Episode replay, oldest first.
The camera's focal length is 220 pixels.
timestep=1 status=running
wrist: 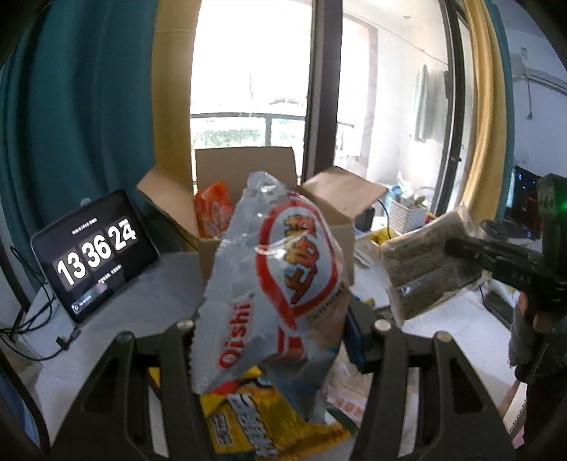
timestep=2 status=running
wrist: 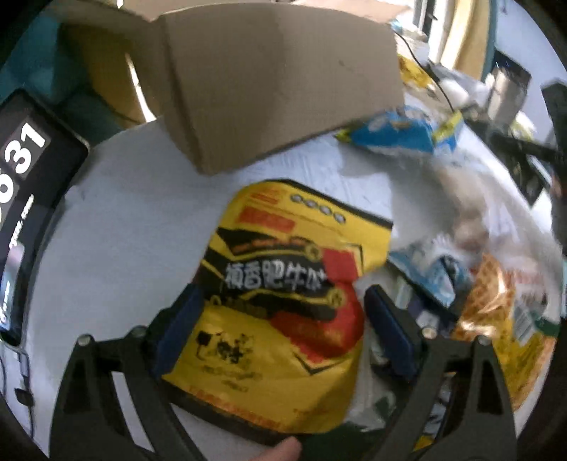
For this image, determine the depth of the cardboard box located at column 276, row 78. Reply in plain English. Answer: I'd say 11.4 cm.
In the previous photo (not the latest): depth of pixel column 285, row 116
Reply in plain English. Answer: Estimated at 190.2 cm.
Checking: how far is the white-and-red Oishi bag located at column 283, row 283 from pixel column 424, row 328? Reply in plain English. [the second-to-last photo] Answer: It's about 38.1 cm.
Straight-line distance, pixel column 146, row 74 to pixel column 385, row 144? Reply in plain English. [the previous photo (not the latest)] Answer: ~240.8 cm
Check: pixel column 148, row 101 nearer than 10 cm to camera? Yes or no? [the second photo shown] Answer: No
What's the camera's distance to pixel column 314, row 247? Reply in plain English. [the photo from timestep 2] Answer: Its depth is about 11.2 cm.
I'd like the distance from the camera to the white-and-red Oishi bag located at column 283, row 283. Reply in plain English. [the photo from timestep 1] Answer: Maybe 7.3 cm.
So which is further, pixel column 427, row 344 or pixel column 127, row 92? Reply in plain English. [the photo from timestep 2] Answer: Pixel column 127, row 92 sits farther back.
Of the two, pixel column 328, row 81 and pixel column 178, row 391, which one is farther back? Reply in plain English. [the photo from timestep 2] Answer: The more distant is pixel column 328, row 81.
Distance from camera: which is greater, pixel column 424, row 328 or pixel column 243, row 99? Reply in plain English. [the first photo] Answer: Pixel column 243, row 99, it's more distant.
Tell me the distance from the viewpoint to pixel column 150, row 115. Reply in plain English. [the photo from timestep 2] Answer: About 26.5 cm.
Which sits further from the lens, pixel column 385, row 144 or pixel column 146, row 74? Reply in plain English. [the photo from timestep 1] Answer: Pixel column 385, row 144 is farther.
